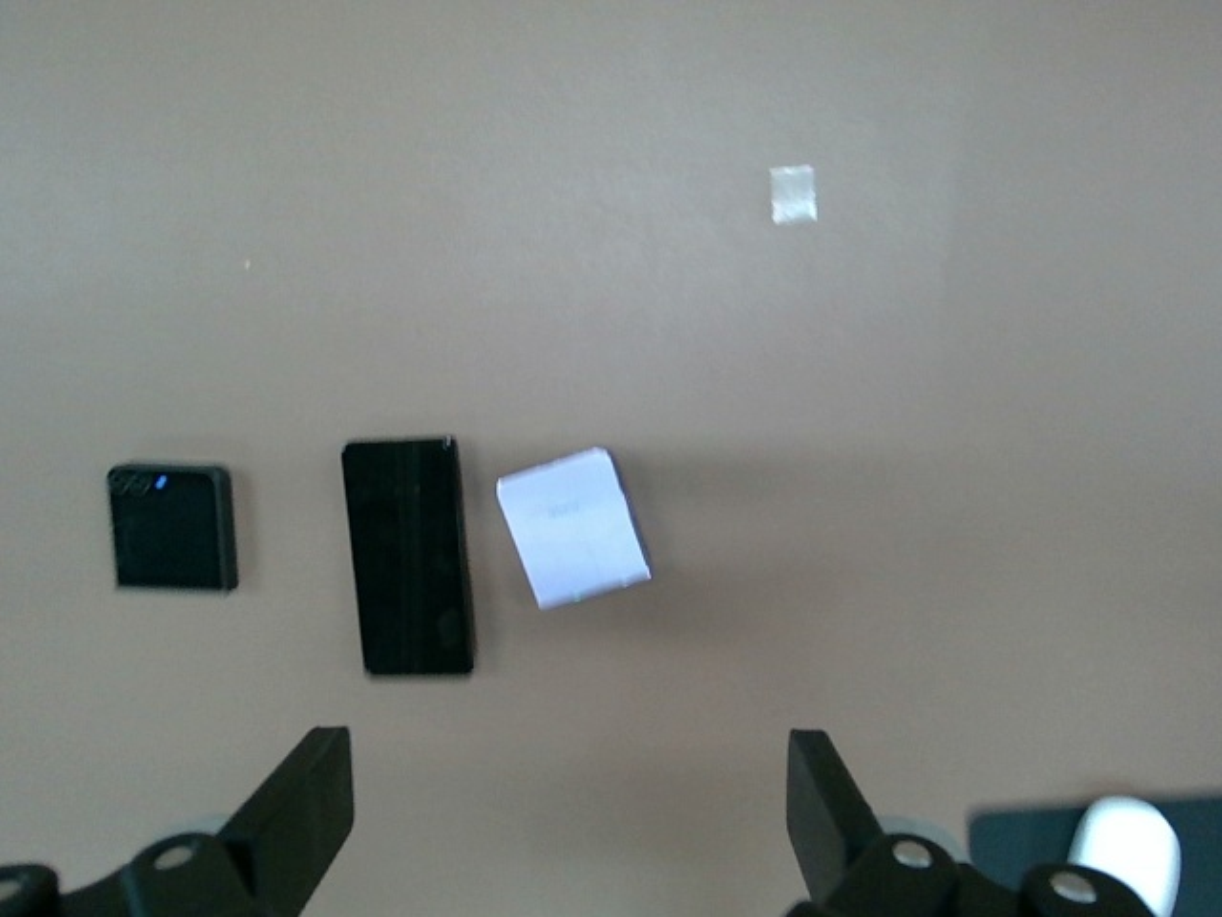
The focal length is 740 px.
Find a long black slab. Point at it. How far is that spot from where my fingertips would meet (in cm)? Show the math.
Where the fingertips would meet: pixel (570, 746), depth ≈ 16.4 cm
Long black slab: pixel (407, 554), depth ≈ 46.5 cm
Ahead = object depth − fingertip depth = 46.5 − 16.4 = 30.1 cm
Right of the fingertips ≈ -12.1 cm
Down from the fingertips ≈ -0.7 cm
Total distance = √(ahead² + right² + down²) = √(30.1² + (-12.1)² + (-0.7)²) = 32.4 cm
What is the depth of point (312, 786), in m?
0.13
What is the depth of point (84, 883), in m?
0.53
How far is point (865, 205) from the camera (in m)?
0.42
